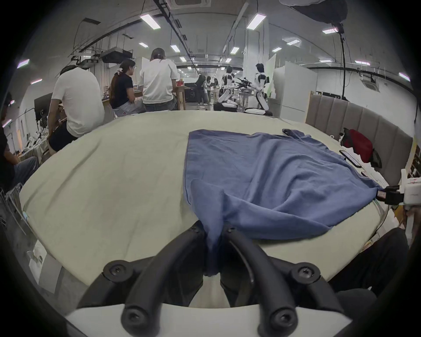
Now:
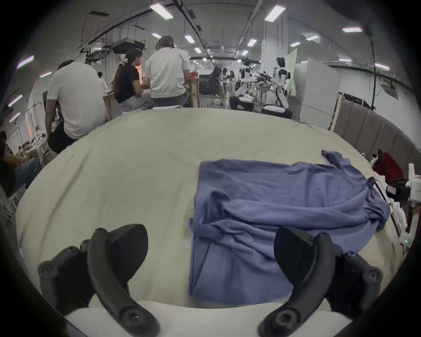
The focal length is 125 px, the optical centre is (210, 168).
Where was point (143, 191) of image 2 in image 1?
[153, 147]
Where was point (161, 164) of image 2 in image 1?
[162, 136]
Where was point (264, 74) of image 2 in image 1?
[245, 80]
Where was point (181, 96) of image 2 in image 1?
[170, 102]
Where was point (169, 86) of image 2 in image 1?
[159, 93]
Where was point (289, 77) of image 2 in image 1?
[268, 81]
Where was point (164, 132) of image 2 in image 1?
[161, 124]
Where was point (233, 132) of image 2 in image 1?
[211, 122]
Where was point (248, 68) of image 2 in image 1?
[230, 75]
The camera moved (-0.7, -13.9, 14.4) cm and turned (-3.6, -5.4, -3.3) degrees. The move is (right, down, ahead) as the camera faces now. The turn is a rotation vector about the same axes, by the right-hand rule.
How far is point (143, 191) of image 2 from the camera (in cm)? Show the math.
Match in image 1: (153, 147)
Lens distortion: too large to triangulate
Estimated depth ≈ 21.1 cm
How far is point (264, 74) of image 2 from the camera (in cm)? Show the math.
Match in image 1: (245, 80)
Lens distortion: too large to triangulate
Estimated depth ≈ 190.8 cm
